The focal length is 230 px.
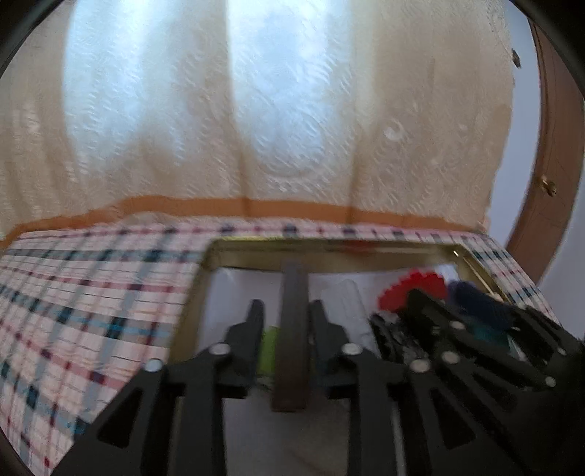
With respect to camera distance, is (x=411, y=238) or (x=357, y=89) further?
(x=411, y=238)

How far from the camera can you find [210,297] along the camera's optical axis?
18.0 cm

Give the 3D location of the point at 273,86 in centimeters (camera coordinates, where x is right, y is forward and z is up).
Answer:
(-1.5, 20.4, 18.6)

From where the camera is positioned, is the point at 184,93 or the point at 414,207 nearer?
the point at 184,93

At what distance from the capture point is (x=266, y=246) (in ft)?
0.657

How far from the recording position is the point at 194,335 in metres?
0.141

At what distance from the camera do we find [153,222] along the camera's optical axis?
29.8 centimetres

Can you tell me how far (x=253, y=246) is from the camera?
0.651 ft

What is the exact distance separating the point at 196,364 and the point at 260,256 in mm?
139

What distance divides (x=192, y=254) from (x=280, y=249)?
0.115 metres

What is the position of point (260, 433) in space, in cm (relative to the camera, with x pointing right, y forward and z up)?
(-1.5, 10.2, -11.1)

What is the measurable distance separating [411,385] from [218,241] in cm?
17.1

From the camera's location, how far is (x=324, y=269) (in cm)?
21.7

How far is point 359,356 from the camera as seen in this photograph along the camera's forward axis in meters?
0.073

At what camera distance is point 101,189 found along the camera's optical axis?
256 millimetres

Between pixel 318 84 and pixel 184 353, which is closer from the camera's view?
pixel 184 353

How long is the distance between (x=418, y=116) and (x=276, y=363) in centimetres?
31.9

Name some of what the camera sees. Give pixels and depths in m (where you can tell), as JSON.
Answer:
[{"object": "dark flat bar", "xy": [293, 330], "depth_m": 0.099}, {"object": "plaid-covered counter", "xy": [91, 293]}]
